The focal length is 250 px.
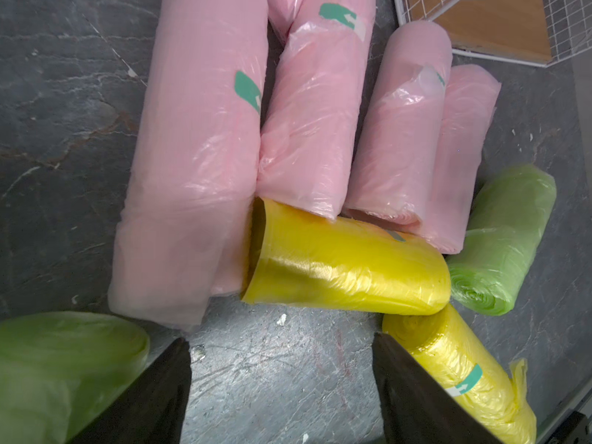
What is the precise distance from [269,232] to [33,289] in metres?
0.102

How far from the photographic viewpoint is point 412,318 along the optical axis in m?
0.172

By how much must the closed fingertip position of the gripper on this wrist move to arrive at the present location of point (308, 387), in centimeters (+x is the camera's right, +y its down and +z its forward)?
(1.2, 5.1, 6.5)

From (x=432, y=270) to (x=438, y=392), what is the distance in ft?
0.302

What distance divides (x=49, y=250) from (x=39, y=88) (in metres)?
0.067

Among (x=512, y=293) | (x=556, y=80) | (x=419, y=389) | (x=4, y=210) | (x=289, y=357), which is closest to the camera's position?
(x=419, y=389)

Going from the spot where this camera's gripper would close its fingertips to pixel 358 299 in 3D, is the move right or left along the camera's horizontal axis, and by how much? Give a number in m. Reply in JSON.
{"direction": "right", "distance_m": 0.036}

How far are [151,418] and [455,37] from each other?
343 millimetres

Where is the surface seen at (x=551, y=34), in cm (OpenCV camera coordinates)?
(35.1, -24.3, 35.2)

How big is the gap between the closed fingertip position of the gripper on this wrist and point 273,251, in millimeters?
36

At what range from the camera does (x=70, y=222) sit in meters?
0.106

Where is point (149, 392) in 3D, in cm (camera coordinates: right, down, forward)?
(-4.1, 4.4, 6.9)

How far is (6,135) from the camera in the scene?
0.096 meters

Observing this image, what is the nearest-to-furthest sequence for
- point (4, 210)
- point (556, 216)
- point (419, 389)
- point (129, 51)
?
1. point (419, 389)
2. point (4, 210)
3. point (129, 51)
4. point (556, 216)

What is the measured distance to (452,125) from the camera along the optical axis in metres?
0.181

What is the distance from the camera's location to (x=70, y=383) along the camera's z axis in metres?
0.070

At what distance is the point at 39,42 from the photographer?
0.102 m

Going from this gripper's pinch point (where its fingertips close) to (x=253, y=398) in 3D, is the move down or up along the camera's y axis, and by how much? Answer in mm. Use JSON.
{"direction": "down", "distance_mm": 47}

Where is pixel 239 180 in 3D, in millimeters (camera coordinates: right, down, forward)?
(-23, -16, 101)

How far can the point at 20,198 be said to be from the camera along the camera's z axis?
0.322 ft

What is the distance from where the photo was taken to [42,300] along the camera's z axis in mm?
101

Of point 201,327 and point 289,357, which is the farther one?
point 289,357

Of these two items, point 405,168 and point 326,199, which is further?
point 405,168

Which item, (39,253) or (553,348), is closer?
(39,253)

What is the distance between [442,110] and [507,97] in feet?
0.731

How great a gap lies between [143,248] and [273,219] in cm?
5.0

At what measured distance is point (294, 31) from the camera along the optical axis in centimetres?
12.5
